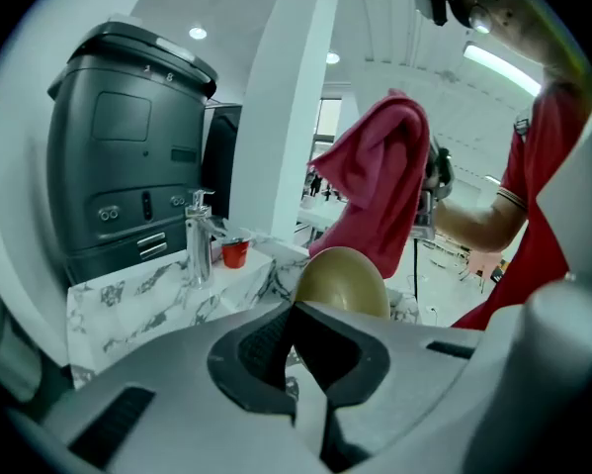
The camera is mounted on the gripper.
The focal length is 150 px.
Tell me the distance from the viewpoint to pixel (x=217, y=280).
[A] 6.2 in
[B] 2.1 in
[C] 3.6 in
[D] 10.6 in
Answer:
D
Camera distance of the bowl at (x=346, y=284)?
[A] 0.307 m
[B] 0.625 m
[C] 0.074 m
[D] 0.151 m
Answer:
D
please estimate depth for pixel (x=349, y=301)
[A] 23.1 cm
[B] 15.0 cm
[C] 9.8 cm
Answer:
B
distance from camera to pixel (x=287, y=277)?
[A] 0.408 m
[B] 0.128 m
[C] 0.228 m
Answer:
A
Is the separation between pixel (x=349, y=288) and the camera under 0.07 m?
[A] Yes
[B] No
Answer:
B
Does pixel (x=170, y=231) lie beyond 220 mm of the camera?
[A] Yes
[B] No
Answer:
A
